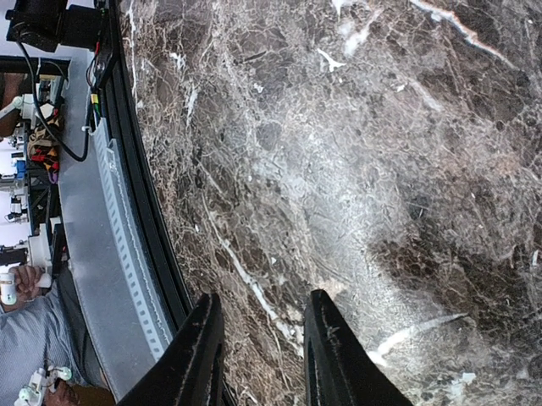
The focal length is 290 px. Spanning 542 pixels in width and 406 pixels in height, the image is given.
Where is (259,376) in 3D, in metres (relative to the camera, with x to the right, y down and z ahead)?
(-0.002, 0.116, 0.171)

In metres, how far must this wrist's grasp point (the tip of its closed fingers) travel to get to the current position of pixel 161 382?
0.042

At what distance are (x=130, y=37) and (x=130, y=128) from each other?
0.115 m

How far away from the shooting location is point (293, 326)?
0.490ft

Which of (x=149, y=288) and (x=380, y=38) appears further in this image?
(x=149, y=288)

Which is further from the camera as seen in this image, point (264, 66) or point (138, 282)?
point (138, 282)

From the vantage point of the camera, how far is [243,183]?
0.166 metres

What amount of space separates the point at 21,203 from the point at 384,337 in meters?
3.693

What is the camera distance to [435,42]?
89 millimetres

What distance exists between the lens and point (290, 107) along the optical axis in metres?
0.140

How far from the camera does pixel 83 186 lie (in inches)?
16.21

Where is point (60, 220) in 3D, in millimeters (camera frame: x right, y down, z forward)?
(-543, 45, 651)

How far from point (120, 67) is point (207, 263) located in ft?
0.861

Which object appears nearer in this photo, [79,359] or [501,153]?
[501,153]

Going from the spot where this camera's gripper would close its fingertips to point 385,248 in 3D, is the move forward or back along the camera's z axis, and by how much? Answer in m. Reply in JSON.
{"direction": "forward", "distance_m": 0.032}

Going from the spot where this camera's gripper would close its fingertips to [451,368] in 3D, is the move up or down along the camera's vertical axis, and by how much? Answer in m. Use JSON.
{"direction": "down", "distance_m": 0.040}

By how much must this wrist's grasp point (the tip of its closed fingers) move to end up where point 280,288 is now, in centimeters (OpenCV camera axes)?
(0.9, 1.6, 7.3)

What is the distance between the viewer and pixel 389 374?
0.367 feet

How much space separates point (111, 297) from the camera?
1.180ft

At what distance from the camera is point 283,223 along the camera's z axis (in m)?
0.149

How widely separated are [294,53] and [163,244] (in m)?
0.182

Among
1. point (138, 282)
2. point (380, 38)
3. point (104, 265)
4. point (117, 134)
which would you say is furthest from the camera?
point (104, 265)

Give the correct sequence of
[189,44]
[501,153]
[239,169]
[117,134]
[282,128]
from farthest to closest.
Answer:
[117,134] → [189,44] → [239,169] → [282,128] → [501,153]

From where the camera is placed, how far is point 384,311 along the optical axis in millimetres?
114

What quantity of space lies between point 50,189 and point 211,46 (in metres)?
0.683

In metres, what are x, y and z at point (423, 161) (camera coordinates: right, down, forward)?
(0.062, -0.016, 0.100)

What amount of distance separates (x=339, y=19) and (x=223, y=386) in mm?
258
